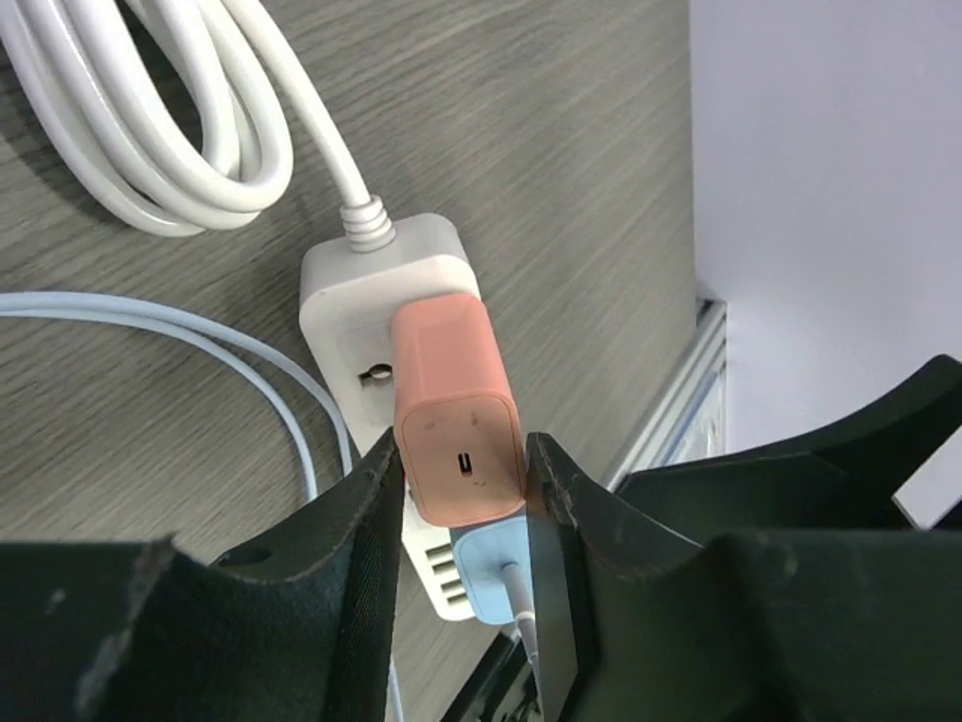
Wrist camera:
**Question:** Order the pink charger plug and the white power strip located at (352, 292) by distance to the camera: which is closest?
**Answer:** It's the pink charger plug.

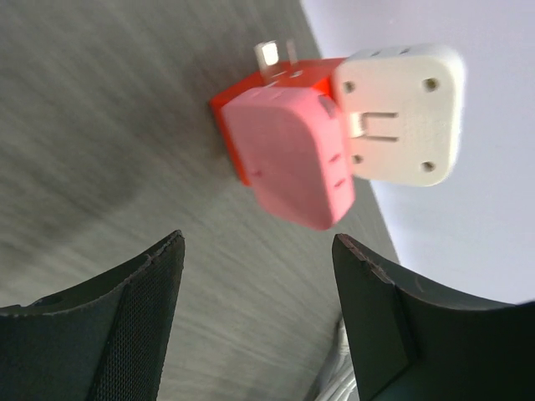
**Question:** Order the orange cube socket and the pink plug by distance to the camera: which is closest?
**Answer:** It's the pink plug.

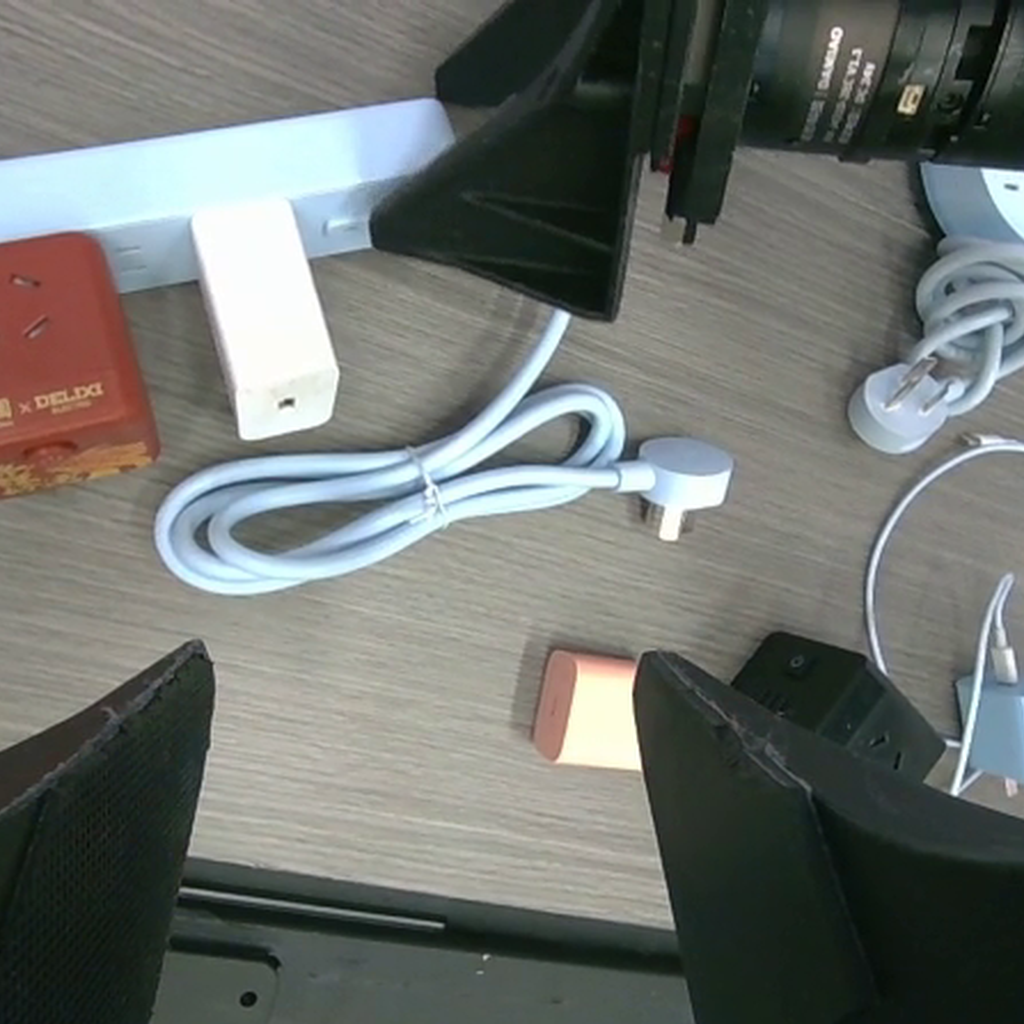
**Question:** Order the black adapter located at (818, 686) and the red cube adapter located at (14, 331) by distance to the camera: which is closest?
**Answer:** It's the red cube adapter.

